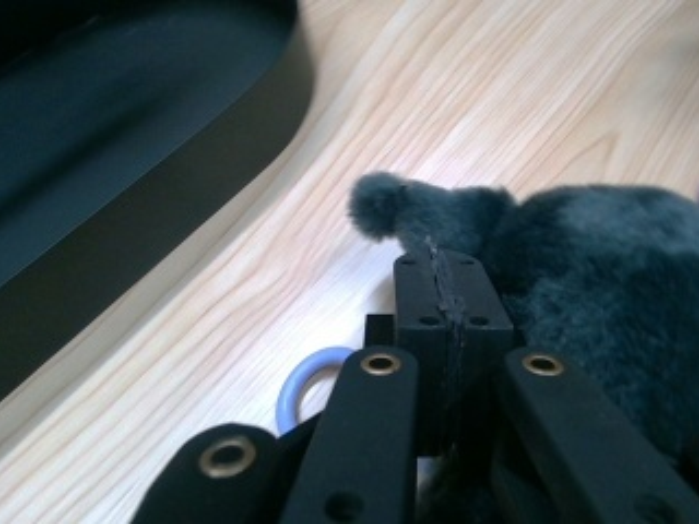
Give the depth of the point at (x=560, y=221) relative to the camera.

0.086 metres.

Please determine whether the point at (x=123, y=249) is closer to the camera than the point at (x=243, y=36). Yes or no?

Yes.

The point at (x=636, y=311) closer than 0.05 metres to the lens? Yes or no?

No.

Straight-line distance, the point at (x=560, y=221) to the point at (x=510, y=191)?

0.067 metres.

